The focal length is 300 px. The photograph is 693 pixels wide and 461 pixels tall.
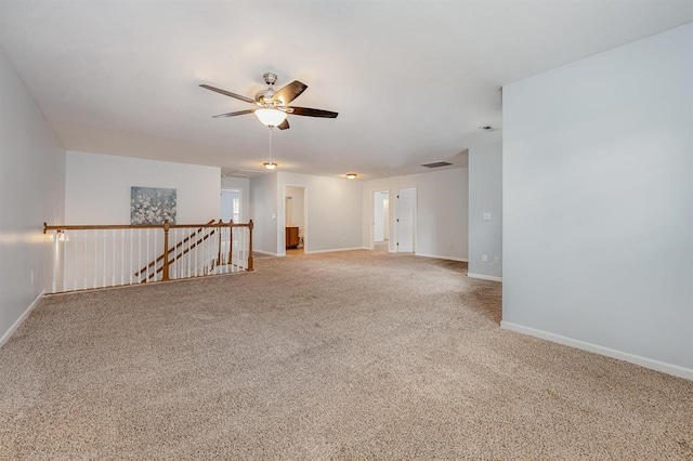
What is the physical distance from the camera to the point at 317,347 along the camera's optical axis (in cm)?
246

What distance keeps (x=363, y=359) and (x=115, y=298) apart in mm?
3594

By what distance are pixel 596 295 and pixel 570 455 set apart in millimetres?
1567

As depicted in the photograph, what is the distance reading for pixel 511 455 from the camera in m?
1.32

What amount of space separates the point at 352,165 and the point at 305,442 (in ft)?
20.7

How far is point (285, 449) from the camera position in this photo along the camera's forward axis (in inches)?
53.2

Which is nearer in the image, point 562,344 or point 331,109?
point 562,344

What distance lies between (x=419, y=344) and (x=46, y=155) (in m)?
5.46

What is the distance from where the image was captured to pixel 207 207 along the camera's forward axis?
25.0ft

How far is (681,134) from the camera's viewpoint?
206 centimetres

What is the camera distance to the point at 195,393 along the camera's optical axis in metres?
1.80

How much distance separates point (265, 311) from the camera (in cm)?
346

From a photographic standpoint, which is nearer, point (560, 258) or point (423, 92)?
point (560, 258)

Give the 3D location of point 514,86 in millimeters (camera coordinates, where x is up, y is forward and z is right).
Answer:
(1399, 2881, 1629)

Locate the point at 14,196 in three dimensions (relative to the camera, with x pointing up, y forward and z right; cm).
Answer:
(32, 277, -309)

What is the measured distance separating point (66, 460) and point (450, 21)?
3.14 meters

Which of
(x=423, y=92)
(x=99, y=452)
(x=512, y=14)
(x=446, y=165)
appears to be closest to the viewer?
(x=99, y=452)

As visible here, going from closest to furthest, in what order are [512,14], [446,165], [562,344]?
[512,14]
[562,344]
[446,165]

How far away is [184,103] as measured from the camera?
344 cm

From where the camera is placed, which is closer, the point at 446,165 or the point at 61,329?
the point at 61,329

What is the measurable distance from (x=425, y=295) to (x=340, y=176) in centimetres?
579

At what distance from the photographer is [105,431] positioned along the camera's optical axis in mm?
1452

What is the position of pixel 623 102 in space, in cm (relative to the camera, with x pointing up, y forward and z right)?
(99, 229, 213)
